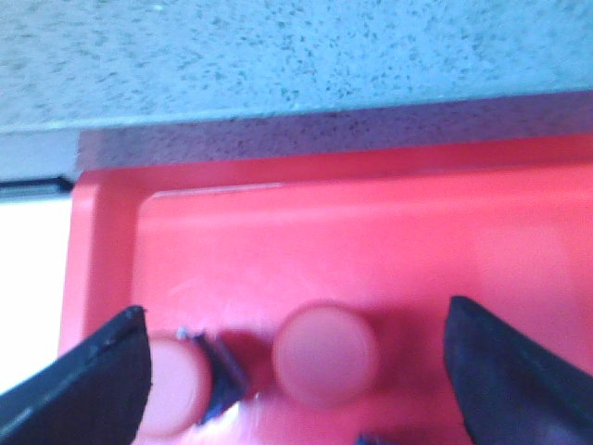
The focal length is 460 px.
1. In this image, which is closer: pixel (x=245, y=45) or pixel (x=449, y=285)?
pixel (x=245, y=45)
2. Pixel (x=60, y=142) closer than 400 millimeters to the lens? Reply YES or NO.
YES
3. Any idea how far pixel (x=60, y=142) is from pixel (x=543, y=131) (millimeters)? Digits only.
206
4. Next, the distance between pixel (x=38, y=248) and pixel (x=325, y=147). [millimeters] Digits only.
182
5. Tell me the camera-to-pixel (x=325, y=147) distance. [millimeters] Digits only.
206
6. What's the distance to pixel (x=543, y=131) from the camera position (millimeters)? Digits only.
201
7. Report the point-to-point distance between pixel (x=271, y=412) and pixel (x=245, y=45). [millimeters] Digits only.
173
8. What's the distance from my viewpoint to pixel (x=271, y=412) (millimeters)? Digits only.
229
